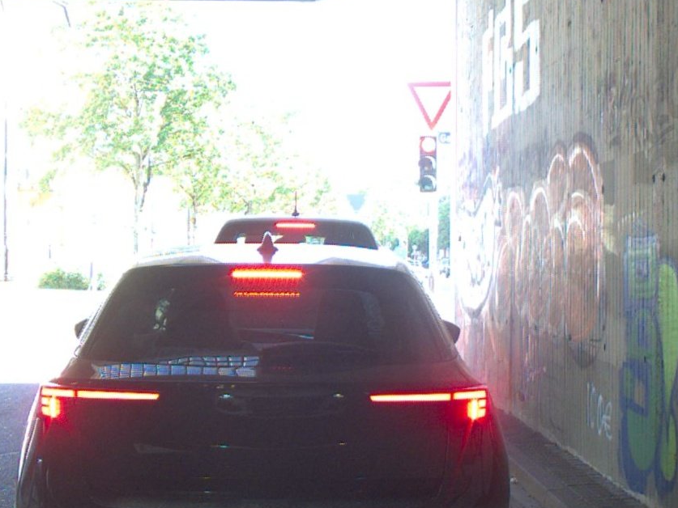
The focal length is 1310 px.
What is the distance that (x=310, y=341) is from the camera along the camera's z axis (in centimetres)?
438

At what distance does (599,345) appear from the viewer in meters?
8.89

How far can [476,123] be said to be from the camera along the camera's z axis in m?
14.3

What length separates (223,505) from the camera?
417 cm

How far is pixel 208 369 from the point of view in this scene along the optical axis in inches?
172

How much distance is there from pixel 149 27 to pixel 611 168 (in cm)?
4707

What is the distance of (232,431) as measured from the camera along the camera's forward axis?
4261 mm

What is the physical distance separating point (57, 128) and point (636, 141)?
49370 mm

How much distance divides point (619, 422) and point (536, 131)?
331cm

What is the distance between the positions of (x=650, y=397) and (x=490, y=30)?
641cm

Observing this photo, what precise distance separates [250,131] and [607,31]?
6995 centimetres

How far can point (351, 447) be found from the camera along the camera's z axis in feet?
14.2

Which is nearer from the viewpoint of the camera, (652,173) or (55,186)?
(652,173)

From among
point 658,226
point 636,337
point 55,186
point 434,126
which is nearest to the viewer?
point 658,226

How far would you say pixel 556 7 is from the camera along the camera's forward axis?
10.3 metres

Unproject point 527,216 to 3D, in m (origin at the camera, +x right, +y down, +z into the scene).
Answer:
(1.65, -0.32, 11.46)

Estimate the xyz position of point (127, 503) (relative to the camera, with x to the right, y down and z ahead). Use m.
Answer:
(-0.69, 0.78, 4.28)

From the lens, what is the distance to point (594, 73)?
9091 mm

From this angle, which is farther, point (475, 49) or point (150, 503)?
point (475, 49)

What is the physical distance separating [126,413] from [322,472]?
2.19 ft

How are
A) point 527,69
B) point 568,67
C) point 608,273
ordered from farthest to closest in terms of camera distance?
point 527,69 > point 568,67 > point 608,273

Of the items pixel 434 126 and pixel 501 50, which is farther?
pixel 434 126

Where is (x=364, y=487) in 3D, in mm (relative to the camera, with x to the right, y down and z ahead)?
(82, 730, 4286)
